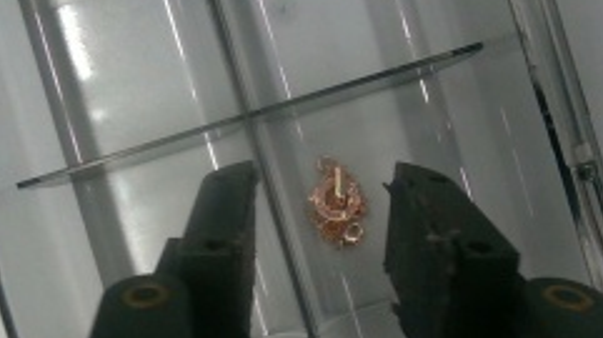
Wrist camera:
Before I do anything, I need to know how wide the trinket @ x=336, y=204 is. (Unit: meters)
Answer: 0.015 meters
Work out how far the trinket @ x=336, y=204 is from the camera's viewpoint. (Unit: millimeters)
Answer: 154 millimeters
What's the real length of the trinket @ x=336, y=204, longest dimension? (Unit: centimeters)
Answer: 2.3 centimeters
